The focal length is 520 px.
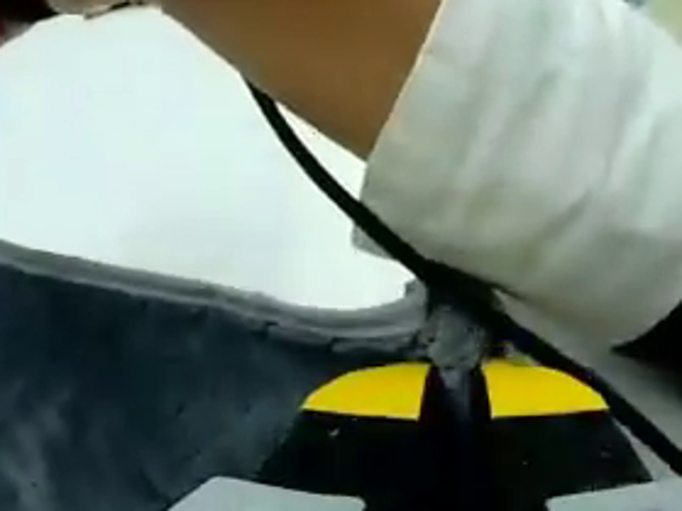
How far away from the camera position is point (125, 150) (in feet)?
1.305

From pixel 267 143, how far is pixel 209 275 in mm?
134

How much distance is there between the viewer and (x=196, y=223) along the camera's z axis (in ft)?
1.019

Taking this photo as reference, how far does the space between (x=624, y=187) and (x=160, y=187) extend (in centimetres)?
31.1

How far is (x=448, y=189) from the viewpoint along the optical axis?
114mm

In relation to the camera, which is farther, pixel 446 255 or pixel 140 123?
pixel 140 123

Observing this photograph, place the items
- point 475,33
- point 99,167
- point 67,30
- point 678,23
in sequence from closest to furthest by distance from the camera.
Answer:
point 475,33
point 99,167
point 67,30
point 678,23

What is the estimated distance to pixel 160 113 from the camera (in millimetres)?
441

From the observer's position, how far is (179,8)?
122 millimetres

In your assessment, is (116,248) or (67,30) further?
(67,30)

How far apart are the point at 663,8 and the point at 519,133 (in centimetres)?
364.4

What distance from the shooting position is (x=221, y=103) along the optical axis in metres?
0.433

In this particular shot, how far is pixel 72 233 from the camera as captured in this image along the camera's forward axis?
1.057 feet

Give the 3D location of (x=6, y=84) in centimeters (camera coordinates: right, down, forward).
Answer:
(-50.6, -20.6, 61.9)

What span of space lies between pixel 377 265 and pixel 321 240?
38 millimetres

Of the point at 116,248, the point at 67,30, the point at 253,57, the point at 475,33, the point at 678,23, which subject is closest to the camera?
the point at 475,33

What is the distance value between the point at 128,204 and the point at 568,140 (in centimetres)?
30.6

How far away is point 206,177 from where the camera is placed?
1.146 ft

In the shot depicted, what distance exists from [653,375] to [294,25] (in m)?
0.187

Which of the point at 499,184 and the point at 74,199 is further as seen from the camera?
the point at 74,199

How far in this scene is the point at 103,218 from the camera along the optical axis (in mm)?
330

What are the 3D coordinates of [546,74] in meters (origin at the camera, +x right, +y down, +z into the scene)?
(0.045, -0.039, 0.102)

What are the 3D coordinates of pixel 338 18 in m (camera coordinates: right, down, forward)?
(-0.002, -0.052, 0.107)
